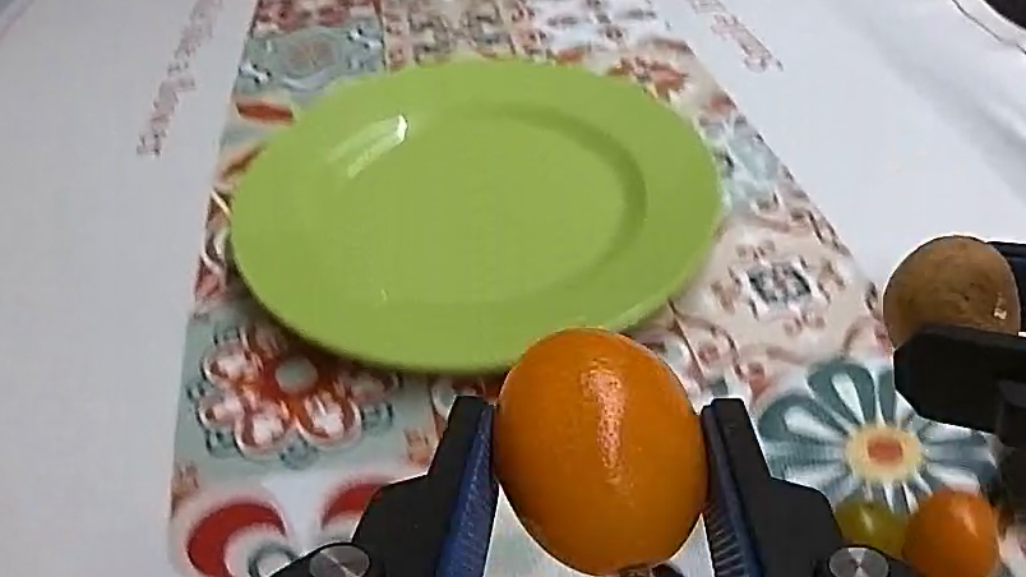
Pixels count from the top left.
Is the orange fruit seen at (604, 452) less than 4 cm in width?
Yes.
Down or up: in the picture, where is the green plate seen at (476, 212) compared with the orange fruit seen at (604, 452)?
Up.
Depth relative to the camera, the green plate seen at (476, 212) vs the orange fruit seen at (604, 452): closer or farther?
Farther.
